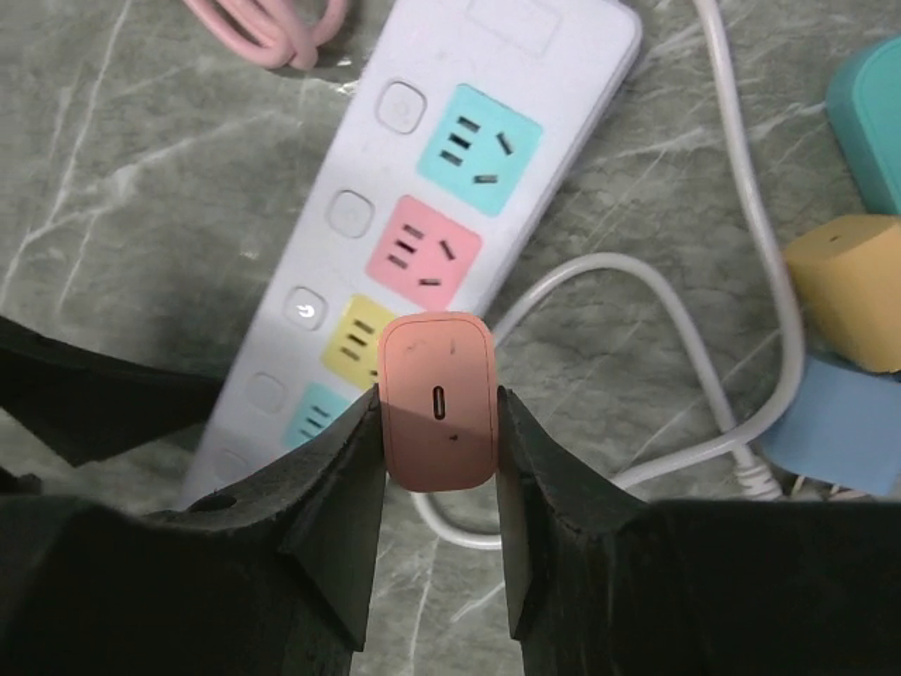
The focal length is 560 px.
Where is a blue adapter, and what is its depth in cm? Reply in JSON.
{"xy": [838, 423], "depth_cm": 19.2}
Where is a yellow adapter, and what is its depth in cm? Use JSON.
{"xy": [845, 289], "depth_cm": 16.9}
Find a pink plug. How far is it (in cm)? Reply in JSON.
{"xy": [439, 397], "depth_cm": 13.1}
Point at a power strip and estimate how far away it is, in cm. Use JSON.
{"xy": [369, 211], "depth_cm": 20.2}
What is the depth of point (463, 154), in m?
0.19
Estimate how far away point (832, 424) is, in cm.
19.3
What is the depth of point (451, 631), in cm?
27.7
